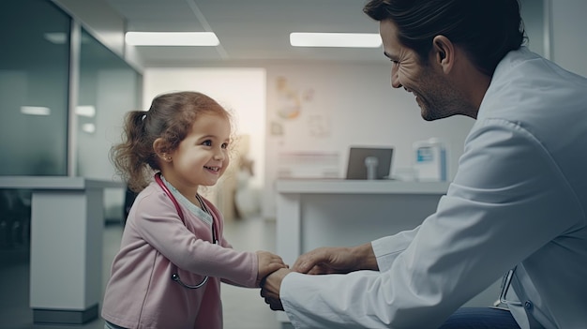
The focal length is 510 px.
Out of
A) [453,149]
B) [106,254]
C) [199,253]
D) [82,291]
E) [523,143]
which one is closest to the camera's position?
[523,143]

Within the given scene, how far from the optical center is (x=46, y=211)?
101 inches

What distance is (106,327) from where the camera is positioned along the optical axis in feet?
4.10

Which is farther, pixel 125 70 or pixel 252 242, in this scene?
pixel 125 70

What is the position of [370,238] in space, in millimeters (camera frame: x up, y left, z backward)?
(-374, -390, -2561)

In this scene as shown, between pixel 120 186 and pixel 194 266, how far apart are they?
1.99m

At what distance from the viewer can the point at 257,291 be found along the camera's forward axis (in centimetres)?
326

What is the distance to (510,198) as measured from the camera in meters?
0.71

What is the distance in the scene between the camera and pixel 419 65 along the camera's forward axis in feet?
3.25

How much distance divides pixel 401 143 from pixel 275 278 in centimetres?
614

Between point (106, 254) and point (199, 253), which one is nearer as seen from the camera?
point (199, 253)

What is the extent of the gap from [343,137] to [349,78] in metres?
0.83

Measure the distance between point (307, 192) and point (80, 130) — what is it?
3.01 meters

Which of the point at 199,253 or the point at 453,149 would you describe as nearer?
the point at 199,253

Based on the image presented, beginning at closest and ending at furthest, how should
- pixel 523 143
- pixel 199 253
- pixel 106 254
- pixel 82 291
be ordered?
pixel 523 143
pixel 199 253
pixel 82 291
pixel 106 254

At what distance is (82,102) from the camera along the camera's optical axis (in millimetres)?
4684

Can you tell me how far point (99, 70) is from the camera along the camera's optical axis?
517cm

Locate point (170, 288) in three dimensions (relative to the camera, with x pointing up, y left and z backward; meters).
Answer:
(-0.28, 0.28, -1.16)

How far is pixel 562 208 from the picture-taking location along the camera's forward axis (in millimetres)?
725

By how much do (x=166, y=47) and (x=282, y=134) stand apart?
1897 millimetres

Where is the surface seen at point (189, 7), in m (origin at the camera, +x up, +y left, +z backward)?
(1.49, 0.98, -4.82)

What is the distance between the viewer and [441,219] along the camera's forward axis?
0.75 metres

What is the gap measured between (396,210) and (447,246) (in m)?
1.85
